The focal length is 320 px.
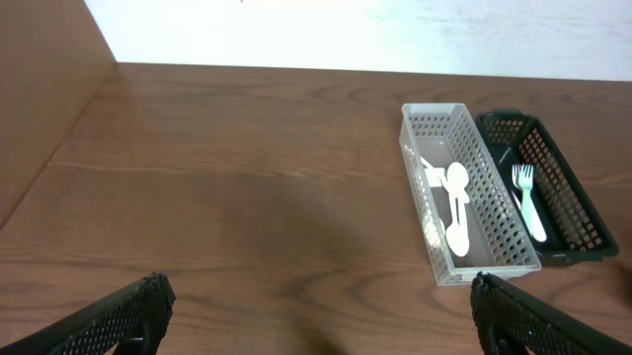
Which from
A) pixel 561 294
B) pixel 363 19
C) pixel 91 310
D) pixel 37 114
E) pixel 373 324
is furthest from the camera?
pixel 363 19

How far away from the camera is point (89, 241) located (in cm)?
53.1

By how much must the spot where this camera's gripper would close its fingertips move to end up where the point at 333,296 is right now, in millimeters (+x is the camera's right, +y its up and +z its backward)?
(24, -147, -393)

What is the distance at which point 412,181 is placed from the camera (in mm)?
599

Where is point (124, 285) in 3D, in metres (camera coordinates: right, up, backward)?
(-0.297, -0.166, -0.488)

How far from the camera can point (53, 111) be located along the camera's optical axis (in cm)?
63.3

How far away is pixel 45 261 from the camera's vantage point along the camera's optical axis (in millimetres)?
507

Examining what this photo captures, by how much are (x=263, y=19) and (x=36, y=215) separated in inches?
23.33

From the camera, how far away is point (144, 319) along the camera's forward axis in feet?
0.269

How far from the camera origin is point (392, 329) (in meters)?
0.462

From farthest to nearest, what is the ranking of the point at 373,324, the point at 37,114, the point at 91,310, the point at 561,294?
the point at 37,114 → the point at 561,294 → the point at 373,324 → the point at 91,310

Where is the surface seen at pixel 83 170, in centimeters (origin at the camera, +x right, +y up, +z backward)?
(-45.6, 1.5, -61.7)

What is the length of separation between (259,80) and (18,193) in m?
0.527

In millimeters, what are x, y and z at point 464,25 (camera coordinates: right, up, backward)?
(335, 349, -726)

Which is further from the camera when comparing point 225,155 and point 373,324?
point 225,155

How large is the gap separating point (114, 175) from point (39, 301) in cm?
23.7

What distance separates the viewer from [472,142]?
586 millimetres

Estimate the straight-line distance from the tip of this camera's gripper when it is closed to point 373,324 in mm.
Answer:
419

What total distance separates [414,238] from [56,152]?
718 millimetres

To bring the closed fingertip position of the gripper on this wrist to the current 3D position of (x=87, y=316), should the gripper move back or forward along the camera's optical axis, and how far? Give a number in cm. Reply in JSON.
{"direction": "back", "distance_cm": 2.9}

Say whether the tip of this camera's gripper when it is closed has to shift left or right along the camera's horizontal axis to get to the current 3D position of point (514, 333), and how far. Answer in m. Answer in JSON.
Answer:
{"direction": "right", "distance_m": 0.049}

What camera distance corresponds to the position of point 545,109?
760 millimetres

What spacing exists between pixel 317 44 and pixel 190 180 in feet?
1.452

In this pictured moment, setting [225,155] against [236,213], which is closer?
[236,213]

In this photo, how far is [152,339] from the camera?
86 mm

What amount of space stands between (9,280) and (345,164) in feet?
1.907

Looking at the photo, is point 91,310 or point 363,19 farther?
point 363,19
